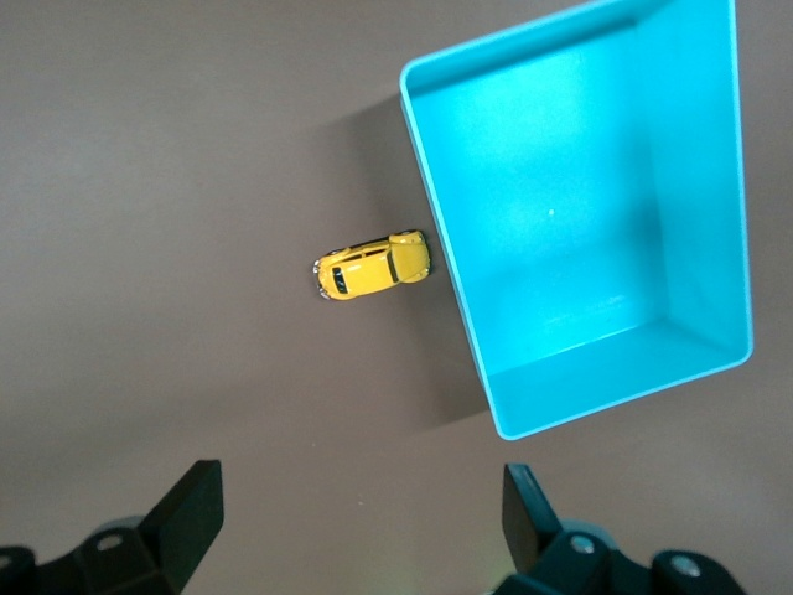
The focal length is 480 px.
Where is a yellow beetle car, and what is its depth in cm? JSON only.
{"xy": [369, 267], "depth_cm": 44.3}
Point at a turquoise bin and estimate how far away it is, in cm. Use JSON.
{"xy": [576, 133], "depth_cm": 44.9}
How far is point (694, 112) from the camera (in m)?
0.390
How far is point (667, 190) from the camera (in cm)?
45.6
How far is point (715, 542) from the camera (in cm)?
63.1
